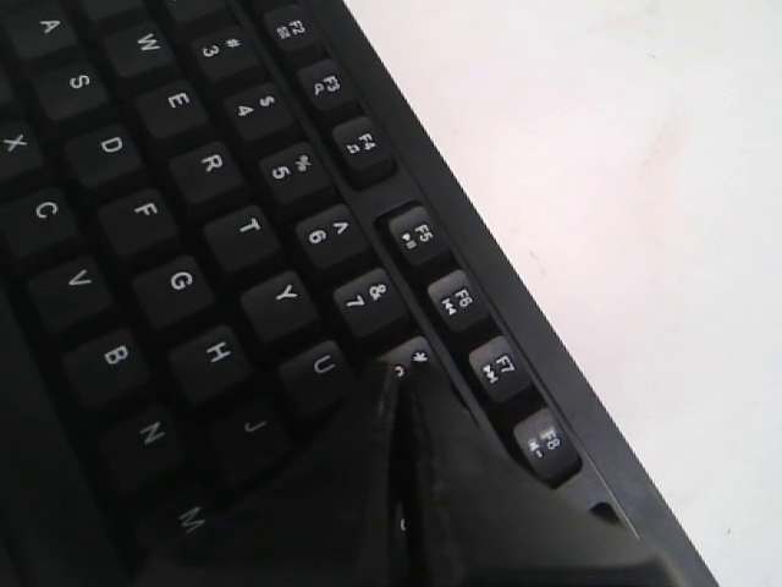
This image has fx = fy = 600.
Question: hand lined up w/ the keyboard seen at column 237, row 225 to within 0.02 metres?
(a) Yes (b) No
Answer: (b)

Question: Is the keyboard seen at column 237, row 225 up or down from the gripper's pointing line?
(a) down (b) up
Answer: (b)

